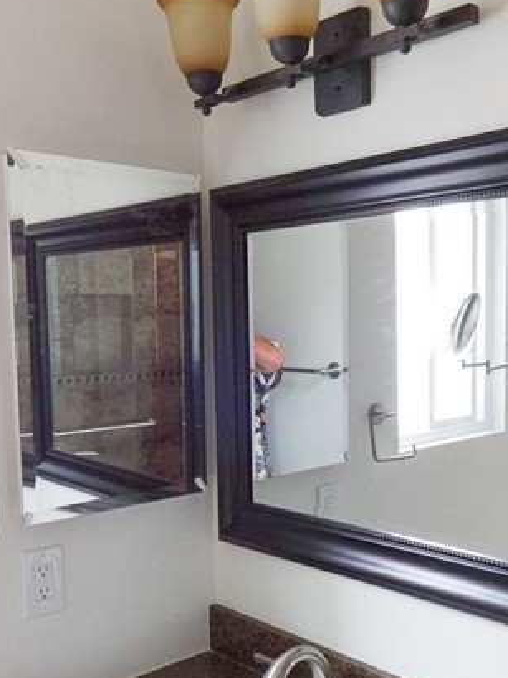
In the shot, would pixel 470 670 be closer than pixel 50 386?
Yes

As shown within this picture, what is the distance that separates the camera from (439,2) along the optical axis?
3.84ft

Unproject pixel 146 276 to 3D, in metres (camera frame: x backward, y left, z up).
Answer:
(-1.46, 0.20, 0.12)

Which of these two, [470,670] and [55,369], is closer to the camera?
[470,670]

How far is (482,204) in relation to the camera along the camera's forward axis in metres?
1.10

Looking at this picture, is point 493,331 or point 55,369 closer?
point 493,331

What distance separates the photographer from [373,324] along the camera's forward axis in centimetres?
129

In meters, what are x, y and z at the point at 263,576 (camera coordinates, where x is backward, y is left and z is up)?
(-1.49, -0.02, -0.48)

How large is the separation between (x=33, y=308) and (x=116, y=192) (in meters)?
0.27

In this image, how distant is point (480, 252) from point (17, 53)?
2.75 feet

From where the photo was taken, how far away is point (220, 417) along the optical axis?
1.52 meters

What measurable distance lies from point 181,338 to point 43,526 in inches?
17.2

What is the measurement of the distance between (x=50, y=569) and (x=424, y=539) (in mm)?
668

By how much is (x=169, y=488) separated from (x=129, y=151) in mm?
658

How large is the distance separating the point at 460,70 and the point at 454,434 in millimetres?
547

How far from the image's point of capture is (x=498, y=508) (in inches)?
42.7

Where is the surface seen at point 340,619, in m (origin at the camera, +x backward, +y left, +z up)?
(-1.33, -0.16, -0.51)

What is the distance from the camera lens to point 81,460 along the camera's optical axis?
138 centimetres

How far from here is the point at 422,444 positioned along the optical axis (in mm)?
1218

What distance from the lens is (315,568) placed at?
1359 millimetres

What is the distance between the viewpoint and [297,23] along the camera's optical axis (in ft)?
3.93
